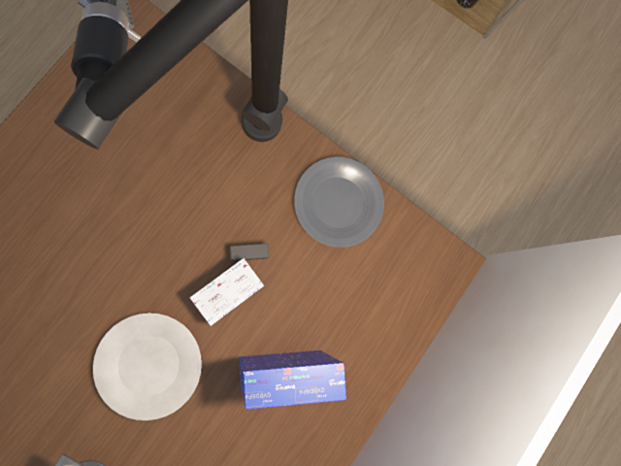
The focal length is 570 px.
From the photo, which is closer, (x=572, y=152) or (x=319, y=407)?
(x=319, y=407)

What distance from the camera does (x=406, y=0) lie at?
6.428 ft

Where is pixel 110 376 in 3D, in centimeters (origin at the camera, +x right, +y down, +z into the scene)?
(-38.4, 27.4, 109.4)

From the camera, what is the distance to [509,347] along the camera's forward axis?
0.906 meters

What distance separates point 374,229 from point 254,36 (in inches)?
20.86

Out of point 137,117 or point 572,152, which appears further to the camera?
point 572,152

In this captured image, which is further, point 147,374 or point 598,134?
point 598,134

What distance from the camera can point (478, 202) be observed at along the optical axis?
1920mm

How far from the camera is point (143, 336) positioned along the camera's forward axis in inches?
43.97

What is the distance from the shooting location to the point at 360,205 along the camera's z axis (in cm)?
121.3

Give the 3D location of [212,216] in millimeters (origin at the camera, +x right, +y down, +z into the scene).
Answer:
(-201, -35, 1167)

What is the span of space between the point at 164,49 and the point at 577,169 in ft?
5.629

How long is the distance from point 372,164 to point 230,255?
84.8cm

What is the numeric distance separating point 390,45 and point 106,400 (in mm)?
1436

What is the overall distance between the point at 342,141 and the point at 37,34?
3.279 ft

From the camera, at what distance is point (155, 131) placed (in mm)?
1168

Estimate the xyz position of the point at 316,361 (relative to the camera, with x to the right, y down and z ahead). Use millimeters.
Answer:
(11, 222, 986)

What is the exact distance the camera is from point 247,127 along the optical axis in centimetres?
116.2

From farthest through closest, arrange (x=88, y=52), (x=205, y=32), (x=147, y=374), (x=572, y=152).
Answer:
(x=572, y=152) → (x=147, y=374) → (x=88, y=52) → (x=205, y=32)

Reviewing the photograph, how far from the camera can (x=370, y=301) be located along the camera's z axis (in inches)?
47.15

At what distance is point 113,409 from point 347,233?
0.573m

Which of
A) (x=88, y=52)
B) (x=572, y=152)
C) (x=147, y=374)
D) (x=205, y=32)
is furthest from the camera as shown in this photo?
(x=572, y=152)

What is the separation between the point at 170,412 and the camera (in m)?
1.097
